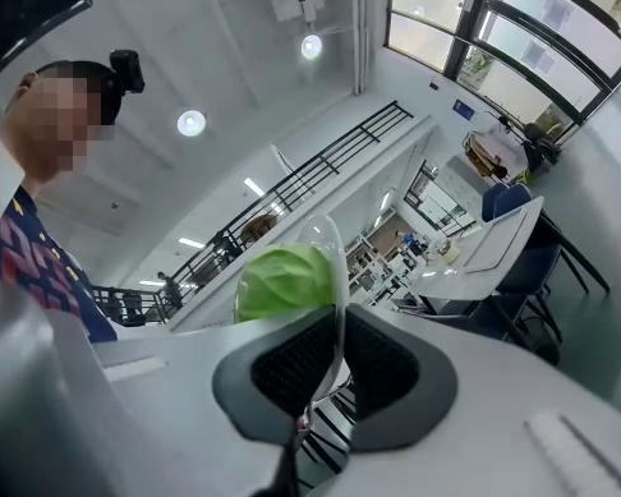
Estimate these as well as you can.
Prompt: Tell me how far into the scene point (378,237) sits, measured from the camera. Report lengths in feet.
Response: 27.4 feet

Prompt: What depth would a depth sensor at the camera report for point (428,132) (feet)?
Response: 11.8 feet

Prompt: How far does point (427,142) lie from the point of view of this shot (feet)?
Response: 14.0 feet

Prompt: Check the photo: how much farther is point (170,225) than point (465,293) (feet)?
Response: 14.0 feet

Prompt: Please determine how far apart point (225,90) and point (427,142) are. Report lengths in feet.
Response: 18.7 feet

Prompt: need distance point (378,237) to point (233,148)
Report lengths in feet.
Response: 22.1 feet

